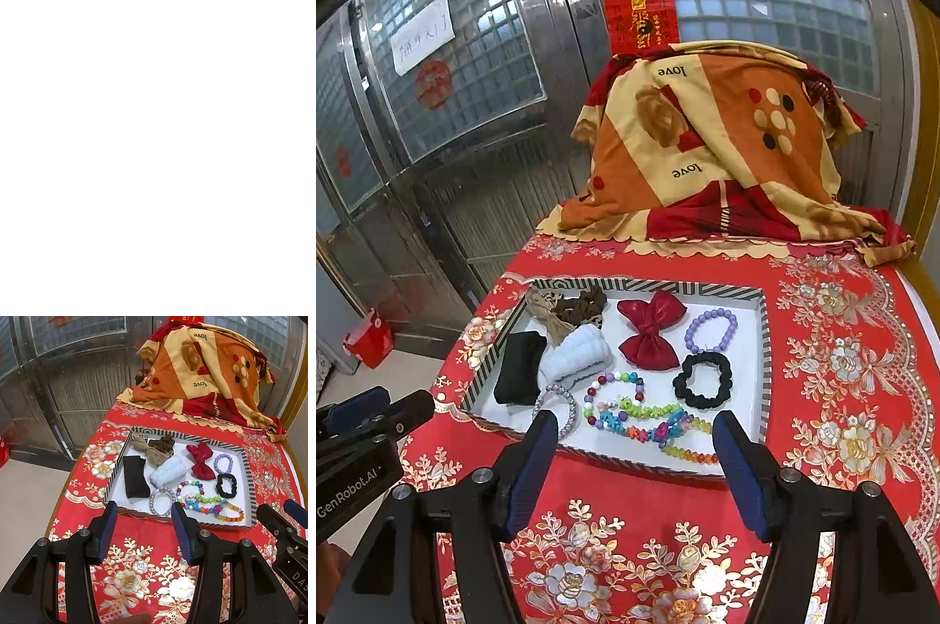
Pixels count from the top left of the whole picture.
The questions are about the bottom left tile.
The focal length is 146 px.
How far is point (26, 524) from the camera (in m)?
1.026
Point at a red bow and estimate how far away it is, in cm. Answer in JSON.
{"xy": [201, 463], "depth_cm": 33.8}
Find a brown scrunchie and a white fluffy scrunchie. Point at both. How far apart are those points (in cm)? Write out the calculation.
Brown scrunchie: at (162, 444), depth: about 36.9 cm
White fluffy scrunchie: at (168, 471), depth: about 30.4 cm
Difference across the image: about 7.0 cm
Depth difference = 36.9 - 30.4 = 6.5 cm
Distance = sqrt(difference across the image^2 + depth difference^2) = sqrt(7.0^2 + 6.5^2) = 9.6 cm
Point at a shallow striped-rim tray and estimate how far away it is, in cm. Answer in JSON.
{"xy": [248, 482], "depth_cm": 29.8}
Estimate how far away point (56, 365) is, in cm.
61.3
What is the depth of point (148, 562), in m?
0.235
